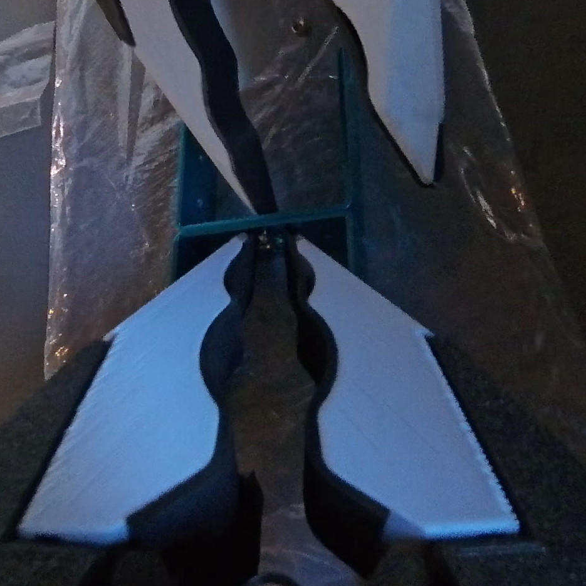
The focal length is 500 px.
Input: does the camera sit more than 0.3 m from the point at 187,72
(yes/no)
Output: no
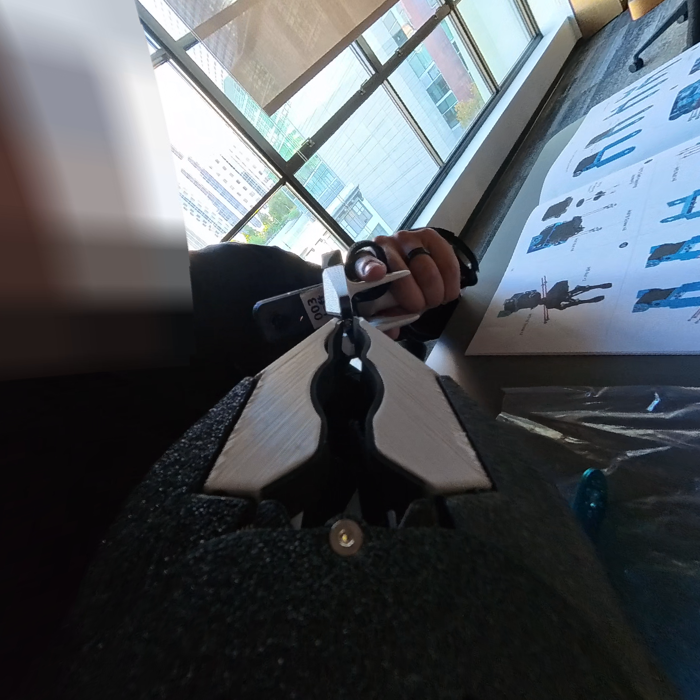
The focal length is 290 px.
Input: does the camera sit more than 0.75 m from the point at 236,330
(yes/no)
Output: no
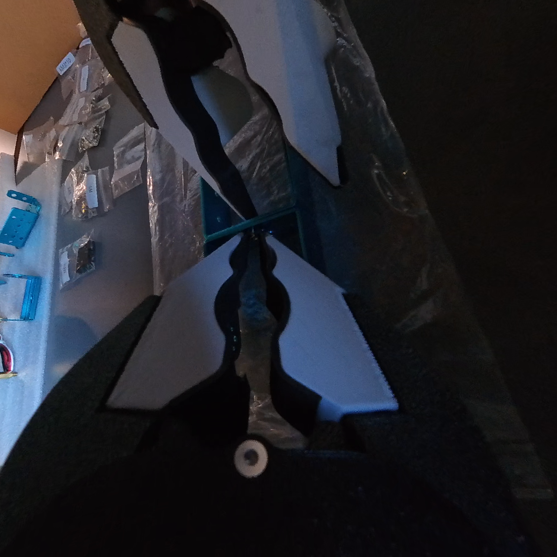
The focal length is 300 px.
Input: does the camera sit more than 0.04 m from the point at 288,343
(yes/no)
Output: yes
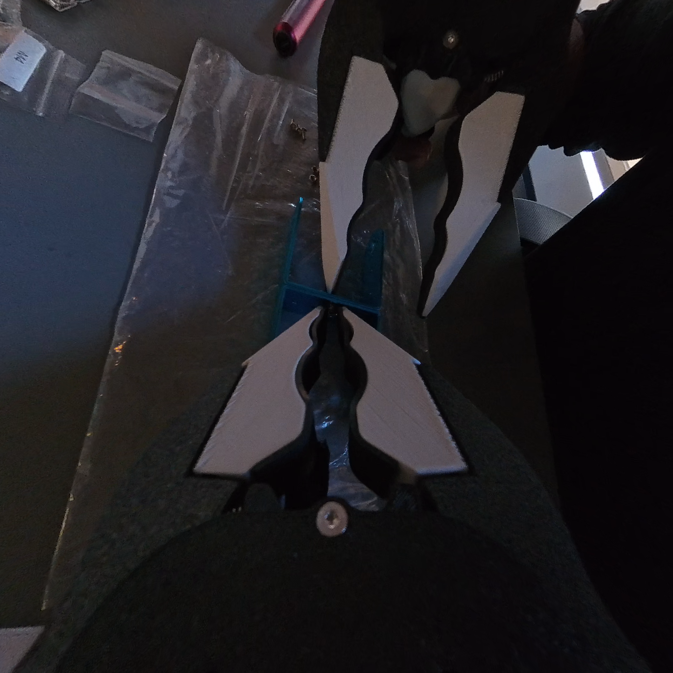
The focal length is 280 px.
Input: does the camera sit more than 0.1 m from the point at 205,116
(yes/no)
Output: yes
